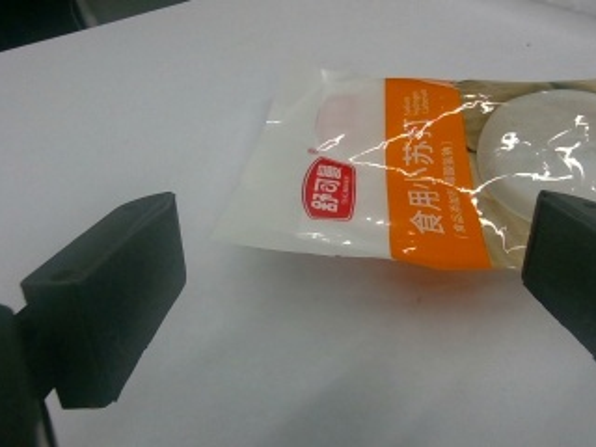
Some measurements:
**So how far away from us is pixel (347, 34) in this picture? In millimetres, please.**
Depth: 326 mm.

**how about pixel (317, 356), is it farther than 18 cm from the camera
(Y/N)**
N

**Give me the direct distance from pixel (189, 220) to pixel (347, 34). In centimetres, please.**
Roughly 22.3 cm.

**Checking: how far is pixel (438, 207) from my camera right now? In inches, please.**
Close to 6.3 in.

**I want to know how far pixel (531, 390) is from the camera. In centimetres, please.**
It's 12.4 cm away.

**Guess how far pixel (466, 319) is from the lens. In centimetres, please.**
Somewhere near 14.4 cm.

